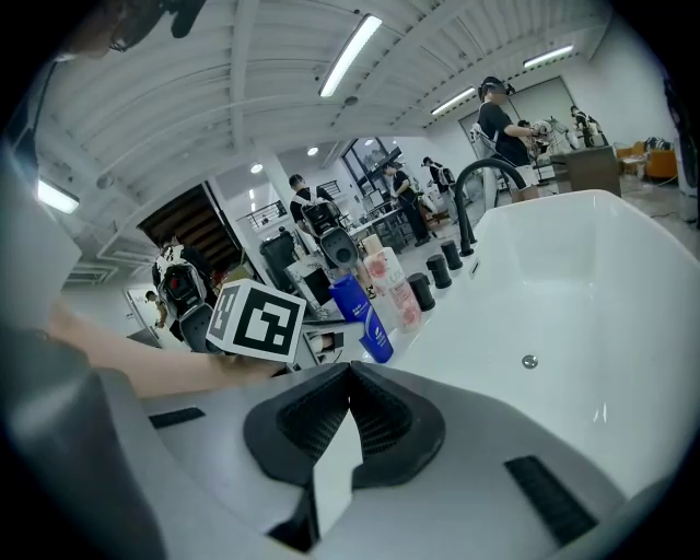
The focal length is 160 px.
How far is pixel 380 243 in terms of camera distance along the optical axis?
11.79 inches

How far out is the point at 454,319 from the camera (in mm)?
305

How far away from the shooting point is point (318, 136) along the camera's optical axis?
2398 mm

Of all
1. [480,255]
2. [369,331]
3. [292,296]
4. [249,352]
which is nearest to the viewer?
[249,352]

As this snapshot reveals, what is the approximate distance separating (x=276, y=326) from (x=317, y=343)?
6.3 centimetres

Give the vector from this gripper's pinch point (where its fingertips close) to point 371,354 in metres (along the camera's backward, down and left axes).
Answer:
(-0.185, 0.086, -0.044)

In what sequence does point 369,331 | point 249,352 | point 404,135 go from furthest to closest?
point 404,135, point 369,331, point 249,352

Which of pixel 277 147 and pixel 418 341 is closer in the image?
pixel 418 341

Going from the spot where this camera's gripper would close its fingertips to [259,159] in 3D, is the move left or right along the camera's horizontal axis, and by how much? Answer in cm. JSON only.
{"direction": "left", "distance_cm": 135.5}

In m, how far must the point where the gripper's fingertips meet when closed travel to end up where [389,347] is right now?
0.22

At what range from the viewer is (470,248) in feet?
1.59

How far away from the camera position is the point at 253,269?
221.4 centimetres

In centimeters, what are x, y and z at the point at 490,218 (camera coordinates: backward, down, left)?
(-69.2, -33.0, -73.7)

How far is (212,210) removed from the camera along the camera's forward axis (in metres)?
2.27

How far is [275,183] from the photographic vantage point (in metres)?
2.08

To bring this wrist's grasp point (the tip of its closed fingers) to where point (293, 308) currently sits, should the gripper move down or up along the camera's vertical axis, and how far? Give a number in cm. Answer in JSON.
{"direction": "up", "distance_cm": 2.5}

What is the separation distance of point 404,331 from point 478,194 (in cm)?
563.2

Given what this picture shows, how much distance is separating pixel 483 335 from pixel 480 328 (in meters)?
0.02

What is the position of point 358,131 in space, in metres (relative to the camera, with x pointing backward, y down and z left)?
(-2.797, -3.141, -0.146)

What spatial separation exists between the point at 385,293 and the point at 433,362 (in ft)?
0.49

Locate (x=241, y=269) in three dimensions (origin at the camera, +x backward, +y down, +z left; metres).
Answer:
(-2.048, -0.150, 1.528)

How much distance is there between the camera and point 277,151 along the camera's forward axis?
7.102ft

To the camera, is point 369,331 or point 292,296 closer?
point 292,296

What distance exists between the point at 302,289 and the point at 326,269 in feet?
1.27

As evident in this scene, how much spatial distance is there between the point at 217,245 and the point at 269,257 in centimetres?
141.9

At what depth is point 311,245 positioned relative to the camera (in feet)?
7.86

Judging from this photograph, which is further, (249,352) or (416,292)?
(416,292)
